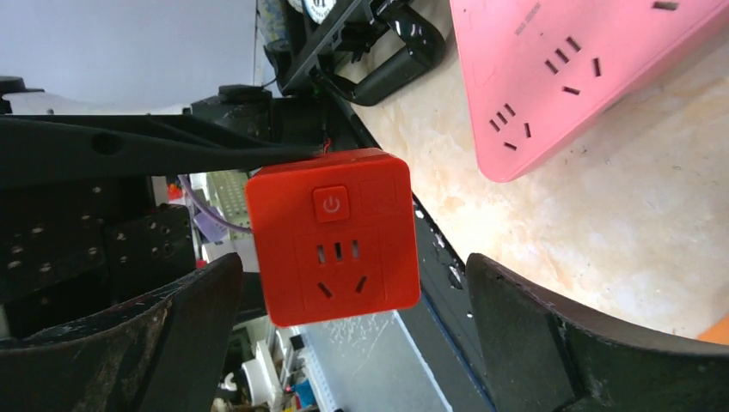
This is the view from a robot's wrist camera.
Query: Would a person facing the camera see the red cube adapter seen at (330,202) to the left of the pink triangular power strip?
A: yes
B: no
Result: B
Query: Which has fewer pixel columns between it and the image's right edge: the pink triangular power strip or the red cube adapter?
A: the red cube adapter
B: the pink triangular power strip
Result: B
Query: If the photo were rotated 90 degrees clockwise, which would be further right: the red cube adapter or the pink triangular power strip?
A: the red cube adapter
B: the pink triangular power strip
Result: B
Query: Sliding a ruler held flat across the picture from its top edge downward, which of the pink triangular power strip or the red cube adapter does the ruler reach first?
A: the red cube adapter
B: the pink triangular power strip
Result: B
